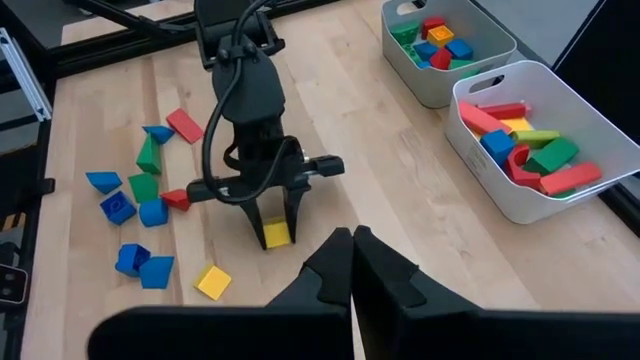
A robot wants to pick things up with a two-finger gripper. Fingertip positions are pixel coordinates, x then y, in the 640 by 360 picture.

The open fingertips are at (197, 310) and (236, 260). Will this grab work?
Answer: Yes

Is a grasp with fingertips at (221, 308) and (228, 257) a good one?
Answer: No

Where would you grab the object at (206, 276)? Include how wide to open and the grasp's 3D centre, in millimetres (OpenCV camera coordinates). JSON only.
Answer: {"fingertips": [[199, 273], [229, 292]], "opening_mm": 47, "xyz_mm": [-130, 121, 389]}

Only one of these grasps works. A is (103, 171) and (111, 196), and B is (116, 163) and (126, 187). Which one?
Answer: A

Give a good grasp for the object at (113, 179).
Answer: [[104, 170], [113, 195]]

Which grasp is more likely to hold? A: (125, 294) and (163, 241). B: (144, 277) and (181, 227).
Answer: A

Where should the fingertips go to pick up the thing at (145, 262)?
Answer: [[127, 283], [155, 248]]

